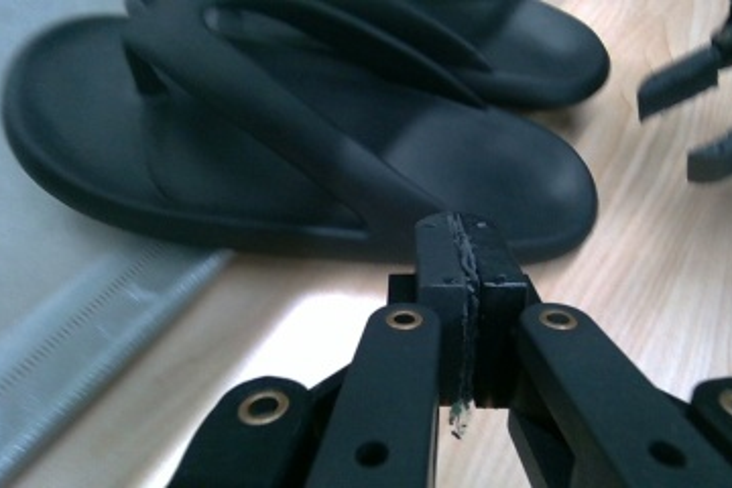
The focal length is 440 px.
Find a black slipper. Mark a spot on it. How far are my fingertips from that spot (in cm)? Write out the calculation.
Where the fingertips would meet: at (448, 251), depth ≈ 11.2 cm
Black slipper: at (344, 177), depth ≈ 18.1 cm
Ahead = object depth - fingertip depth = 18.1 - 11.2 = 6.9 cm
Right of the fingertips ≈ -3.6 cm
Down from the fingertips ≈ -2.9 cm
Total distance = √(ahead² + right² + down²) = √(6.9² + (-3.6)² + (-2.9)²) = 8.3 cm
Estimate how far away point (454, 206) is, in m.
0.217
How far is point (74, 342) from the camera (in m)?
0.178
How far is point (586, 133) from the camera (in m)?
0.293
